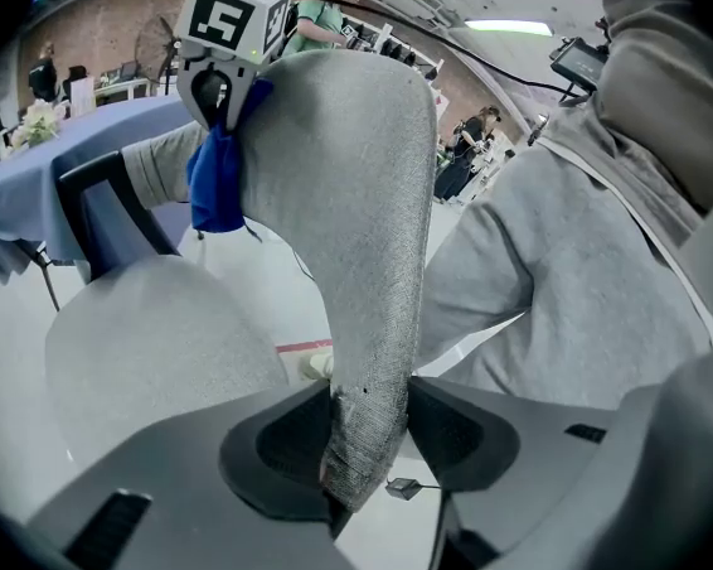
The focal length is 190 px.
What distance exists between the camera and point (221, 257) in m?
0.89

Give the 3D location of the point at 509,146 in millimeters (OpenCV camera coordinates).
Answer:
(3534, -3278, 3103)

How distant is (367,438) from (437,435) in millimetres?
37

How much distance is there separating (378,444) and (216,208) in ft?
1.14

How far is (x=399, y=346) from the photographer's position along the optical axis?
99 mm

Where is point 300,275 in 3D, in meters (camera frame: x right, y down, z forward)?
(-0.292, -0.049, 0.976)

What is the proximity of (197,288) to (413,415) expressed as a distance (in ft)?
1.25

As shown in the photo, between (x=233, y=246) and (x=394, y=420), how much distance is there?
1155 millimetres

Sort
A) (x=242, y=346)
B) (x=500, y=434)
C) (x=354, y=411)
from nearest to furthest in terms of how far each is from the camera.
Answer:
(x=500, y=434) < (x=354, y=411) < (x=242, y=346)

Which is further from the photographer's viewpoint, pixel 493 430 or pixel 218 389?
pixel 218 389

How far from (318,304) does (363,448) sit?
2.780 ft

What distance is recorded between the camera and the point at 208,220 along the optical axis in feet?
0.84

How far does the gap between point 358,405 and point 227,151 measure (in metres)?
0.34

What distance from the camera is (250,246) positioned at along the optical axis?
3.244 ft

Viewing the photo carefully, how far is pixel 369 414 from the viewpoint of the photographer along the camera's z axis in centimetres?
8.6

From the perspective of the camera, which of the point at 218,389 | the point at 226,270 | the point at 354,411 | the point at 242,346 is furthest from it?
the point at 226,270

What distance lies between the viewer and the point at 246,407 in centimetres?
5.7

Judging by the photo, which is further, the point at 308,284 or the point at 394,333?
the point at 308,284

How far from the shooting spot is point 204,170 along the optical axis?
209 mm

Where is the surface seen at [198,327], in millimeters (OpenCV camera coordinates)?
(-249, 65, 250)

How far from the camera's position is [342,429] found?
87mm

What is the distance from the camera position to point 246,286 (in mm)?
840

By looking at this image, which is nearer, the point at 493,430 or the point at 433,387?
the point at 493,430
